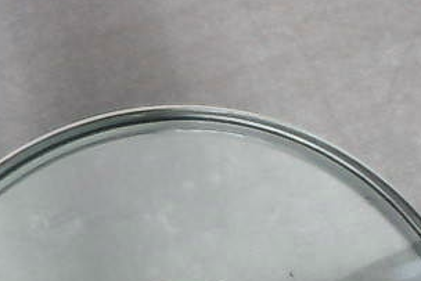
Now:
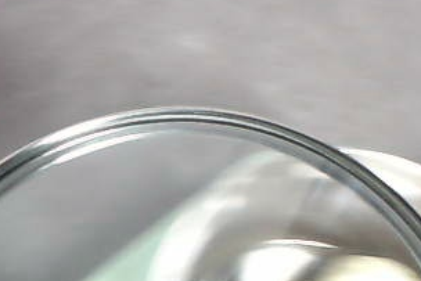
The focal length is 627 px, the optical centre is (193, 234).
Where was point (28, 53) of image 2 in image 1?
out of view
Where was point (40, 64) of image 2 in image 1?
out of view
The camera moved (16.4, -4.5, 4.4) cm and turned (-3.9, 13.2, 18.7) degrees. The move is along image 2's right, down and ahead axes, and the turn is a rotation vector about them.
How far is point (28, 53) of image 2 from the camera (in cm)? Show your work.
In image 1: out of view, so can't triangulate
Depth by eye ≈ 40.9 cm
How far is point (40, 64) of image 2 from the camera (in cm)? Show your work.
In image 1: out of view, so can't triangulate
Depth by eye ≈ 40.8 cm
